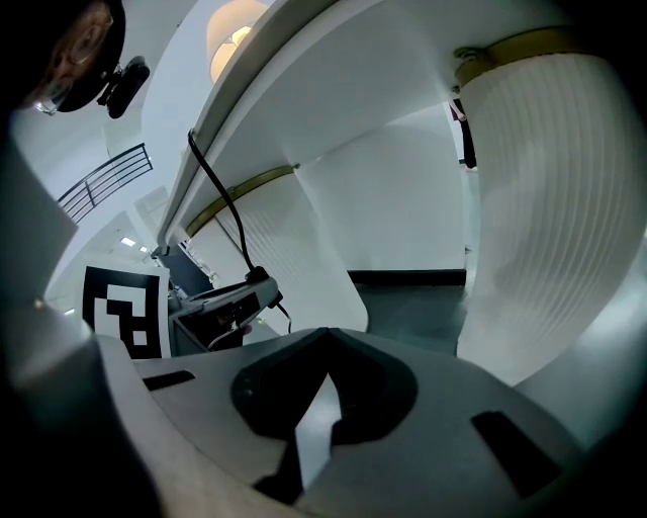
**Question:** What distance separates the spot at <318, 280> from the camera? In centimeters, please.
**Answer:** 45.3 centimetres

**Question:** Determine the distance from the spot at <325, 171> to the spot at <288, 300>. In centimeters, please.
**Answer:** 53.1 centimetres

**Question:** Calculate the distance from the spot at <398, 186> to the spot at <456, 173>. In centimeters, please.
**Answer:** 20.7 centimetres

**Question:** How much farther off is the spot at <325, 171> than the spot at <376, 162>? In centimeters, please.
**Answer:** 11.3 centimetres

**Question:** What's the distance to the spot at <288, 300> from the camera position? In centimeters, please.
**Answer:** 41.4 centimetres

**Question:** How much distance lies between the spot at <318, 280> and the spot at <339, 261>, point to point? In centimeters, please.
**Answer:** 13.5 centimetres

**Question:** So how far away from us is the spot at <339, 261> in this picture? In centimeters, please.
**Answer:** 55.7 centimetres

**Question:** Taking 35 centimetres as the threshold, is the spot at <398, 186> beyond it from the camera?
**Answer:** Yes

